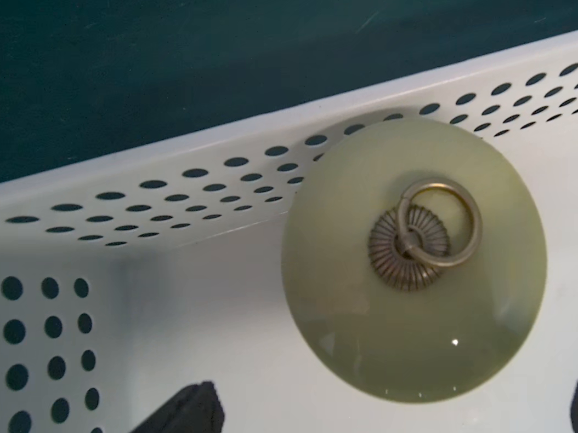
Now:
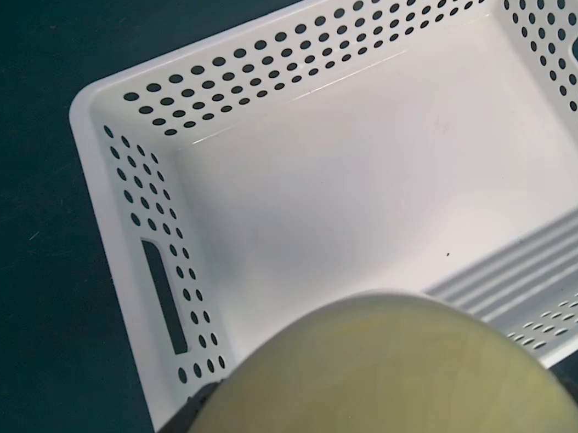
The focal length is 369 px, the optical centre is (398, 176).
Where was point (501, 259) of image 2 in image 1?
out of view
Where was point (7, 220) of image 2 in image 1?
out of view
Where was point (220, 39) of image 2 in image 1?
[200, 142]
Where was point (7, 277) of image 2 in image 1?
out of view
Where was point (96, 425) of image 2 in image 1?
out of view
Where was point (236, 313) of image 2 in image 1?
out of view
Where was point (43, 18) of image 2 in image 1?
out of view
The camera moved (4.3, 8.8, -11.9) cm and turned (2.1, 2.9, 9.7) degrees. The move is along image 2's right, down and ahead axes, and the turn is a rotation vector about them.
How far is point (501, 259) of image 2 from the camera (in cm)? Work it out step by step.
Match in image 1: out of view, so can't triangulate
Depth by eye ≈ 28.0 cm
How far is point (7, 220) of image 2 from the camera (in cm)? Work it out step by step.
Match in image 1: out of view, so can't triangulate
Depth by eye ≈ 27.8 cm
